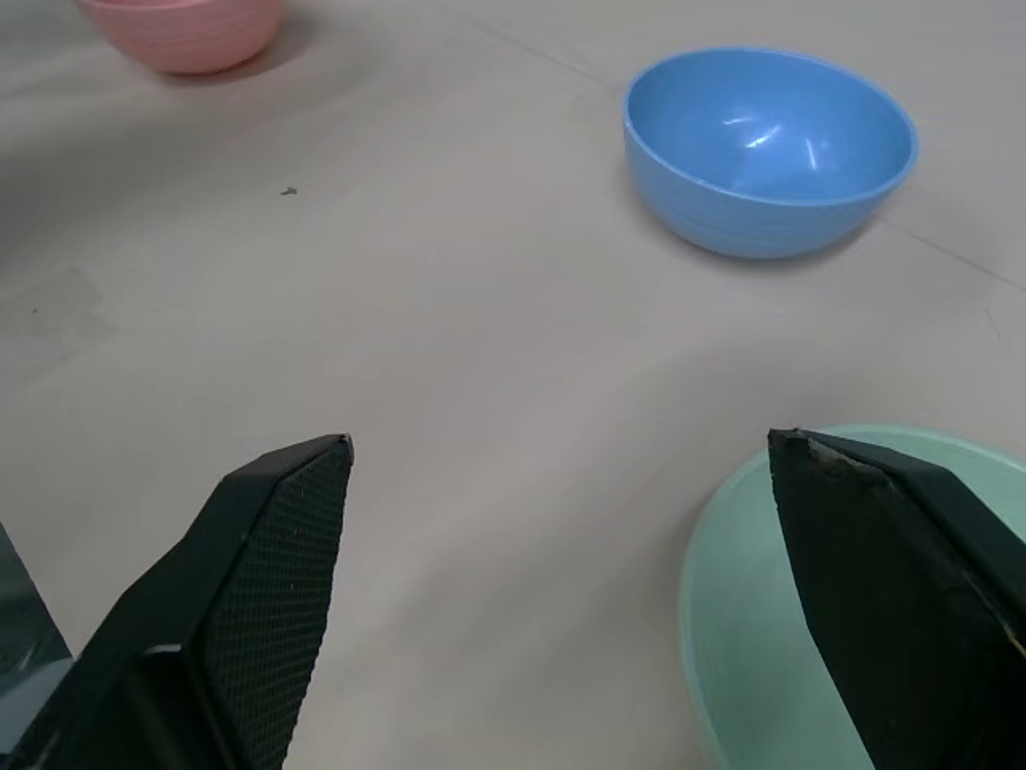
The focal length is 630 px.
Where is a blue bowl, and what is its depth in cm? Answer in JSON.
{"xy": [768, 148], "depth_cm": 31.4}
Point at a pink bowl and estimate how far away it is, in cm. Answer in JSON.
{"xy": [189, 29], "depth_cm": 35.3}
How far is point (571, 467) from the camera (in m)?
0.23
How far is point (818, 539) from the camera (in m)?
0.08
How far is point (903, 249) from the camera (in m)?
0.30
